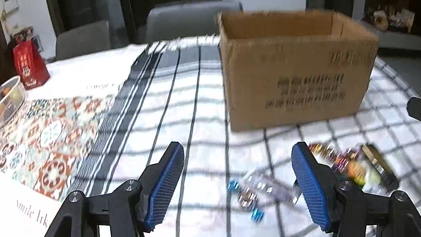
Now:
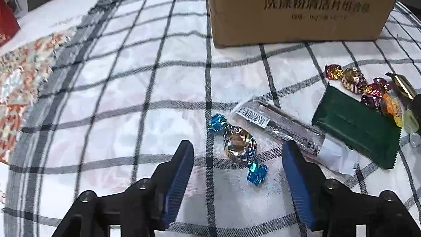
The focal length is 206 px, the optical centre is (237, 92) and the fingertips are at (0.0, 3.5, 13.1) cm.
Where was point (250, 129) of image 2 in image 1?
[254, 189]
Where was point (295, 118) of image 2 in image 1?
[283, 182]
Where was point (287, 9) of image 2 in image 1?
[281, 106]
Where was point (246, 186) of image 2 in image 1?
[250, 223]
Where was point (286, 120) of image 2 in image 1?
[276, 185]
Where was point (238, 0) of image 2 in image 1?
[247, 104]
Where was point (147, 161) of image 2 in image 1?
[187, 208]
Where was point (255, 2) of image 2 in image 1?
[258, 104]
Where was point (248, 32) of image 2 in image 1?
[254, 122]
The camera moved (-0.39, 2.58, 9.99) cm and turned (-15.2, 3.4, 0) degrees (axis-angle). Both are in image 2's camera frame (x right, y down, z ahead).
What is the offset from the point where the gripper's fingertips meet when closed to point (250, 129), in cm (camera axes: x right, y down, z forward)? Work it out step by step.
Match in image 1: (254, 189)
Lens distortion: small
Without the rotation = (254, 189) rotated by (15.2, -3.4, 0) degrees = (241, 128)
Shift in x = 241 − 250 = -9 px, too small to triangulate
Depth ≈ 16.4 cm
Right of the camera = (x − centre x) × depth / focal length = (250 − 237) × 16.4 / 206 = 1.0 cm
Down from the camera = (y − centre y) × depth / focal length = (129 − 92) × 16.4 / 206 = 2.9 cm
From the fingertips = (right, down, depth) − fingertips = (1.0, 2.9, 16.4) − (0.0, 3.5, 13.1) = (1.0, -0.6, 3.3) cm
Between the fingers? no
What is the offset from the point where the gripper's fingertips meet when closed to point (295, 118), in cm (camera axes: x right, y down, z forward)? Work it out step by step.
Match in image 1: (283, 182)
Lens distortion: too large to triangulate
Depth ≈ 15.7 cm
Right of the camera ≈ 4.6 cm
Down from the camera ≈ 2.0 cm
From the fingertips = (right, down, depth) − fingertips = (4.6, 2.0, 15.7) − (0.0, 3.5, 13.1) = (4.6, -1.5, 2.6) cm
Between the fingers? no
